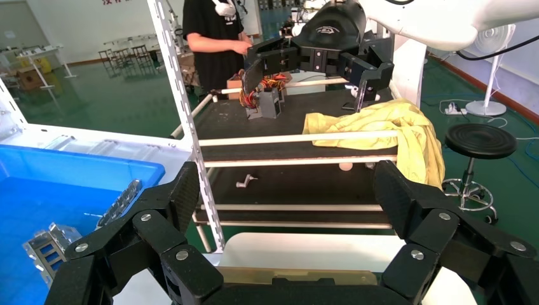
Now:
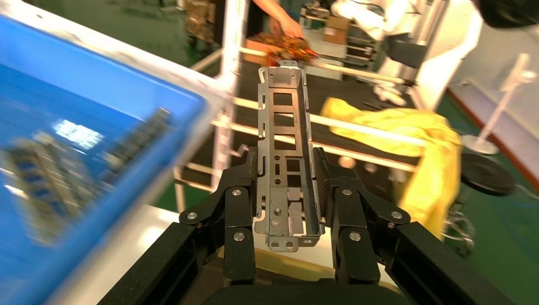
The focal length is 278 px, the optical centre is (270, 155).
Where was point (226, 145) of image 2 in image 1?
[207, 185]
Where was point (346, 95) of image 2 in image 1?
[325, 106]
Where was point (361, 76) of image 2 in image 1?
[336, 83]
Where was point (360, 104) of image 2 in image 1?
[338, 111]
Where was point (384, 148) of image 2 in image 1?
[363, 147]
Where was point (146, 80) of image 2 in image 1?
[119, 163]
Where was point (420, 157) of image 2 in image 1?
[397, 146]
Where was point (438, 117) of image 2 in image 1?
[406, 104]
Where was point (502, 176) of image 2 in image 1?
[501, 137]
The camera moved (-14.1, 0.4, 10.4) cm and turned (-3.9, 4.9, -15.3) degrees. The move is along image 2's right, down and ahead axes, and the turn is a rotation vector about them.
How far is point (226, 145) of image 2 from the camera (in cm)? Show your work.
In image 1: (207, 185)
Lens distortion: small
Corrected for the turn = (207, 185) rotated by (3.9, -4.9, 15.3) degrees = (179, 145)
Disparity in x = 179 - 226 = -47 px
Pixels from centre = 179 - 270 = -91 px
Depth = (focal length * move right - pixels from centre * move ahead) / disparity = (278 * (-14.1) - (-91) * 10.4) / (-47) = (-3919.8 - (-946.4)) / (-47) = -2973.4 / (-47) = 63.3 cm
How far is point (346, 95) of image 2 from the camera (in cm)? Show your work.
In image 1: (325, 106)
Lens distortion: small
Corrected for the turn = (325, 106) rotated by (3.9, -4.9, 15.3) degrees = (315, 101)
Disparity in x = 315 - 346 = -31 px
Pixels from centre = 315 - 270 = 45 px
Depth = (focal length * move right - pixels from centre * move ahead) / disparity = (278 * (-14.1) - 45 * 10.4) / (-31) = (-3919.8 - 468) / (-31) = -4387.8 / (-31) = 141.5 cm
